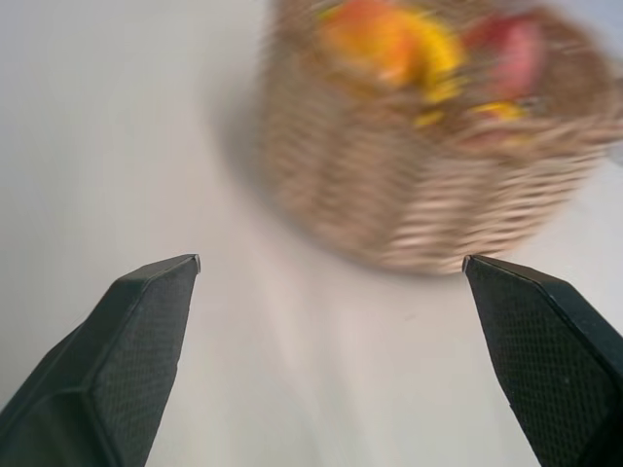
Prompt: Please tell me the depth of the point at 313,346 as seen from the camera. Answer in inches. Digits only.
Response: 7.8

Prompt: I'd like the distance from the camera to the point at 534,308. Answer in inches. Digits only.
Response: 2.9

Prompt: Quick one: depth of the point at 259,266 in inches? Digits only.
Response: 8.6

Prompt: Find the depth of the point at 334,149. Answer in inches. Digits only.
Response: 7.2

